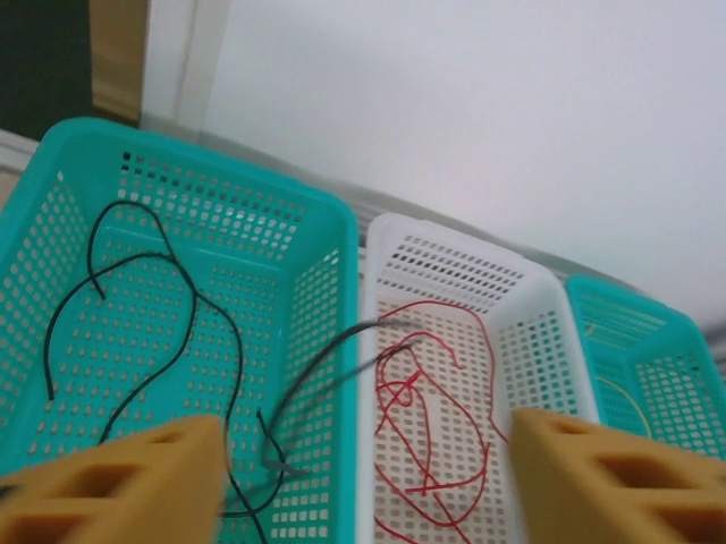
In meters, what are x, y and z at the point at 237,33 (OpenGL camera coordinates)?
(-0.111, 0.216, -0.402)

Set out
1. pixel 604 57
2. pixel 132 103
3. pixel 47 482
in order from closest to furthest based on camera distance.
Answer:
pixel 47 482
pixel 604 57
pixel 132 103

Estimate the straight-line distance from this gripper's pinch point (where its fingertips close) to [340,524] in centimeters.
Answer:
24.1

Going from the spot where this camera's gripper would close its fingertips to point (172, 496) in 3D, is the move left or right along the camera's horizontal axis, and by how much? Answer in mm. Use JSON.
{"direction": "left", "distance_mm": 32}

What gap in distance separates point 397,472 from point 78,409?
0.939 ft

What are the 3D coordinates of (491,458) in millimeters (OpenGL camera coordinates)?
(148, -210, -487)

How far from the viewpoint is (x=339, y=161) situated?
0.520 m

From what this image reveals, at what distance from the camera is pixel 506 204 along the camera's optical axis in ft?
1.824

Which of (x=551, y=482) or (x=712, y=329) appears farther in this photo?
(x=712, y=329)

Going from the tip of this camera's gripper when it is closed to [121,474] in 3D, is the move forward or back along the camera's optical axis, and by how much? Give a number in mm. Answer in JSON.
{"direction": "back", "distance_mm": 24}

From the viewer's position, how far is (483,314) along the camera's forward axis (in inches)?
22.64

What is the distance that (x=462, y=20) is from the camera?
374 mm

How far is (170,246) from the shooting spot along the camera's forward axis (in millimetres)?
434

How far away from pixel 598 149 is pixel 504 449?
348 mm

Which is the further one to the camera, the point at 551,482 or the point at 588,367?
the point at 588,367

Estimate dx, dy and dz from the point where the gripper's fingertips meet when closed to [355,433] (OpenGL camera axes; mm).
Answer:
(-3, -87, -233)

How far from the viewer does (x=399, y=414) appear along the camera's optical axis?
46.2cm

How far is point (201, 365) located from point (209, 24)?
12.16 inches

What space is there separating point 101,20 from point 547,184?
48.7 cm

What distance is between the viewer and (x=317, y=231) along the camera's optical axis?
44.6cm

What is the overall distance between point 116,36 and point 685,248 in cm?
72.6

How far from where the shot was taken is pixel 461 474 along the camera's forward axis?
0.460 metres

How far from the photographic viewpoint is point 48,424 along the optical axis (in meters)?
0.328

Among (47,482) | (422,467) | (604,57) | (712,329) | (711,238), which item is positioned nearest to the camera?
(47,482)

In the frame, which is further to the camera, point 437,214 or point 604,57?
point 437,214

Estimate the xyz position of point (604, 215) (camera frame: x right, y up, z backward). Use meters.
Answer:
(0.312, 0.068, -0.558)

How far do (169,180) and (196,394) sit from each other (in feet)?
0.632
